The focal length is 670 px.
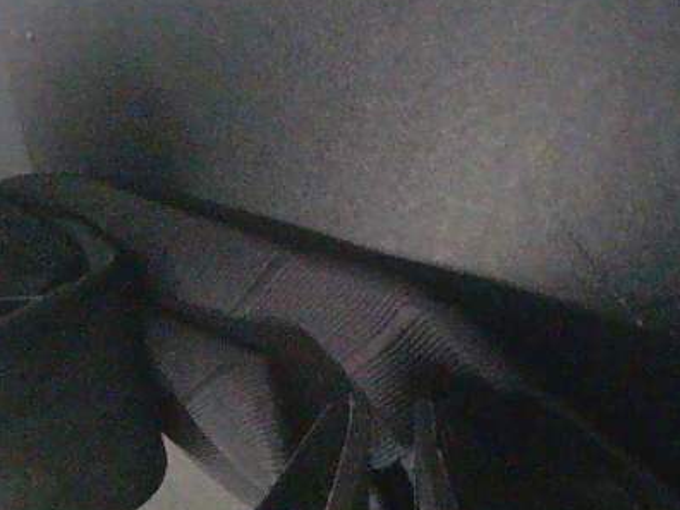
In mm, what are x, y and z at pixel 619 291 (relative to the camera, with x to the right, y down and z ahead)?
(30, 4, 72)

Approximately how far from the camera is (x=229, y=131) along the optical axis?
0.111 m

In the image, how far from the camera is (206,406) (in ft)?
0.395

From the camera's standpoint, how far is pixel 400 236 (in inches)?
3.61

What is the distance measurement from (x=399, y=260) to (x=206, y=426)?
0.052m

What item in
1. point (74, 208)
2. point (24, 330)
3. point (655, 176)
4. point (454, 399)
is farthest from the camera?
point (74, 208)

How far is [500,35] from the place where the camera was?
0.229 feet

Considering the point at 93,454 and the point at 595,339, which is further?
the point at 93,454

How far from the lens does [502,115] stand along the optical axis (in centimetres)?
7.3

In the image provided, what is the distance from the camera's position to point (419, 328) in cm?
8.9

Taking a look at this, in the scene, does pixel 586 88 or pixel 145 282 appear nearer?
pixel 586 88

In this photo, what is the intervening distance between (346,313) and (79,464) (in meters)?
0.061

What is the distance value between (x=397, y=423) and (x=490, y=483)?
30mm

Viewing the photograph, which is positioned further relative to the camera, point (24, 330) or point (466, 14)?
point (24, 330)

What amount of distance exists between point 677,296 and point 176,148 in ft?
0.294

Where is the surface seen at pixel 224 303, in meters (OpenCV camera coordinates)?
(-0.020, 0.008, 0.117)

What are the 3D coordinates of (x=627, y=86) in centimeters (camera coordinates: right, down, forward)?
(2.8, -1.6, 6.2)

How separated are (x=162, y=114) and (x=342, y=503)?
0.266 feet

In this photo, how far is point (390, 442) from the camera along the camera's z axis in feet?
0.322

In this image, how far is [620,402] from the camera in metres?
0.077

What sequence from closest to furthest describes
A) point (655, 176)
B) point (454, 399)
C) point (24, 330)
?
point (655, 176) → point (454, 399) → point (24, 330)

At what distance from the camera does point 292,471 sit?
0.072 m

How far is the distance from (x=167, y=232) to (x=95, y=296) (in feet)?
0.054
